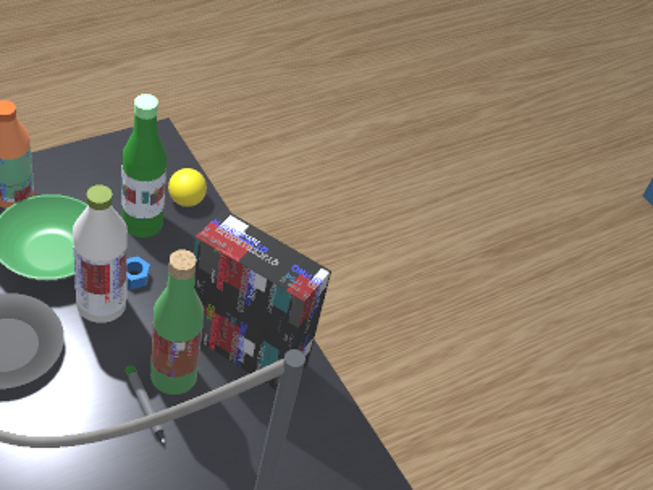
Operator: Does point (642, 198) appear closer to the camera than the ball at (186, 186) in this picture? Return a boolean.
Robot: false
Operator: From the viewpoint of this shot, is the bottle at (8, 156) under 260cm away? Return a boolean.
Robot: true
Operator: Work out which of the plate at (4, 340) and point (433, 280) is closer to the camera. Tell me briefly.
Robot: The plate at (4, 340) is the nearer one.
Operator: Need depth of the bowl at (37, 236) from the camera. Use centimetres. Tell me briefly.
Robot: Its depth is about 136cm.
